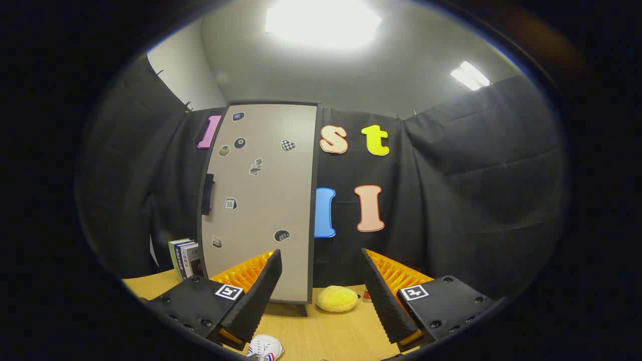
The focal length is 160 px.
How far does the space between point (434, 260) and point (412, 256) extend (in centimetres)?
15.2

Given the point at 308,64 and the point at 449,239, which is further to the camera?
the point at 308,64

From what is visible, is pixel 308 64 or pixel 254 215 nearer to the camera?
pixel 254 215

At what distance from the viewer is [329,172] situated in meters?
0.94

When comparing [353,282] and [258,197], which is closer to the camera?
[258,197]

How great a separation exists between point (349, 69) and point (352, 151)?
1.54 m

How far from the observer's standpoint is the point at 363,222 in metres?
0.91

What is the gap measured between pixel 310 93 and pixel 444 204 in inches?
87.30

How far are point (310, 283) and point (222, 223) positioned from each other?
1.093 feet

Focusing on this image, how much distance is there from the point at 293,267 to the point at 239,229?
0.20m

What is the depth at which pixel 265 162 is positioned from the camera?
475 millimetres

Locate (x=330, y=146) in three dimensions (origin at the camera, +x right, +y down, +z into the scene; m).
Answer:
(0.031, -0.278, 0.960)

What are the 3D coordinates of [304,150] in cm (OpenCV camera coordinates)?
(-6.3, -13.2, 49.7)

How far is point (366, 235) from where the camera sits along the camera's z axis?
900mm

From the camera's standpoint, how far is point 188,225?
2.403 ft

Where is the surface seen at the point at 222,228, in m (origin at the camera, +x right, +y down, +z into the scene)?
(-0.310, 0.144, 0.417)

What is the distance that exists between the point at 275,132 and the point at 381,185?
724mm

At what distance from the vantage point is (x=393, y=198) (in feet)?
3.13

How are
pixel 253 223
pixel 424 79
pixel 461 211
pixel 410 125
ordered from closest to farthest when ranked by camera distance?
pixel 253 223, pixel 461 211, pixel 410 125, pixel 424 79

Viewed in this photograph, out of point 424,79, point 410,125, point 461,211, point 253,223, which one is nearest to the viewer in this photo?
point 253,223

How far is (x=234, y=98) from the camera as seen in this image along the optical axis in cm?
203.8

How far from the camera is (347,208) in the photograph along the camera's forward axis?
36.10 inches

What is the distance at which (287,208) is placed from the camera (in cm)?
45.6
